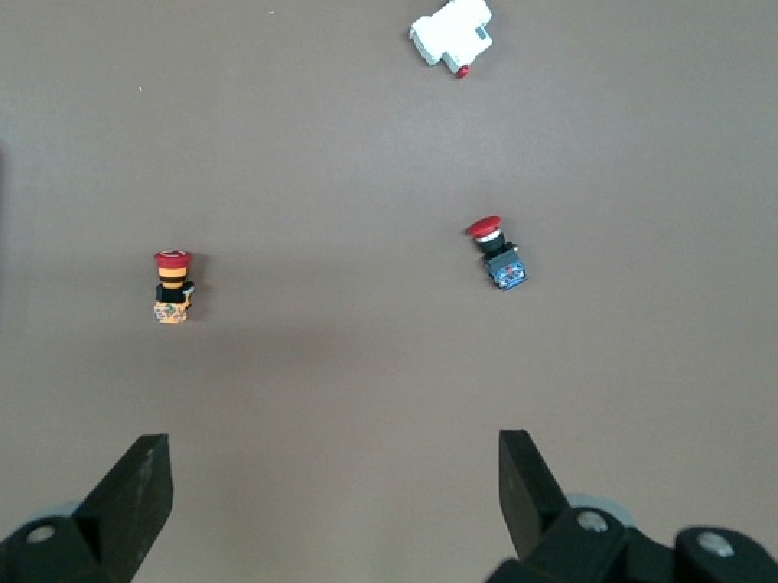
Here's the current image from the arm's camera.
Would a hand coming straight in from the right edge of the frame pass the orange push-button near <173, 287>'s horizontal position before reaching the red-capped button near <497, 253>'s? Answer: no
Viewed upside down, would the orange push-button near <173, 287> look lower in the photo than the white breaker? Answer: no
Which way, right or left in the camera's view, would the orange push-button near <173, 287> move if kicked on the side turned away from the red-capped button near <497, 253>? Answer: right
